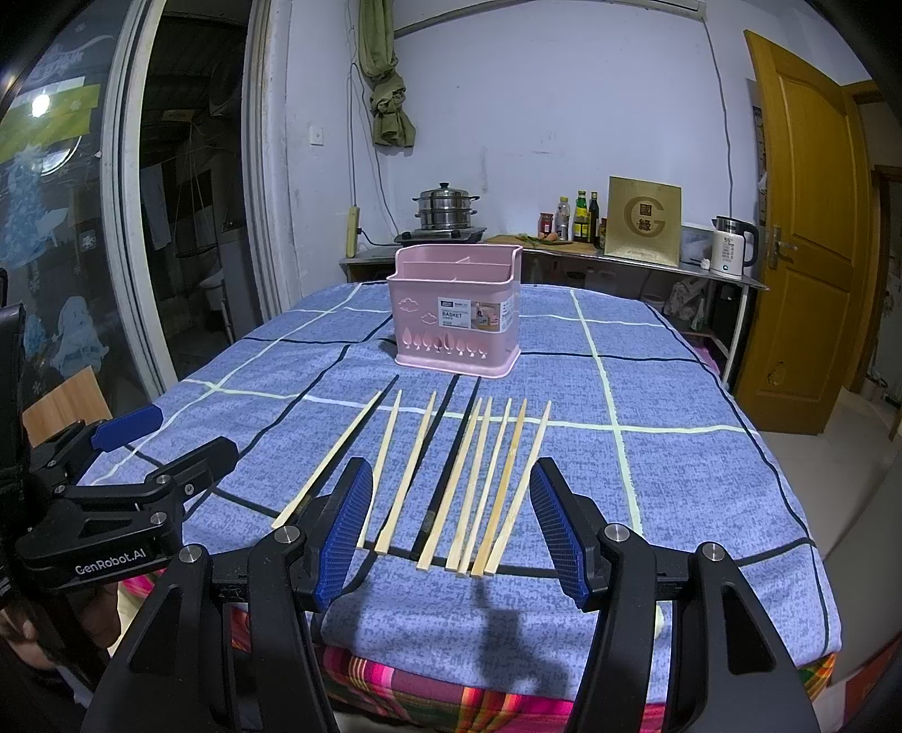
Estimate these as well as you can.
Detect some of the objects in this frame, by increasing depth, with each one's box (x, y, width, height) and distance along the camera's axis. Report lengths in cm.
- wooden chopstick: [471, 399, 56, 178], 18.6 cm
- wooden chopstick: [485, 401, 67, 175], 18.7 cm
- wooden chopstick: [417, 399, 65, 173], 18.9 cm
- wooden chopstick: [445, 396, 47, 176], 18.9 cm
- wooden chopstick: [374, 391, 62, 164], 20.1 cm
- wooden chopstick: [411, 378, 70, 184], 21.8 cm
- blue plaid tablecloth: [85, 284, 755, 415], 29.3 cm
- pink plastic basket: [388, 244, 134, 134], 37.4 cm
- white electric kettle: [711, 216, 48, 63], 90.3 cm
- gold box: [605, 176, 77, 91], 101.9 cm

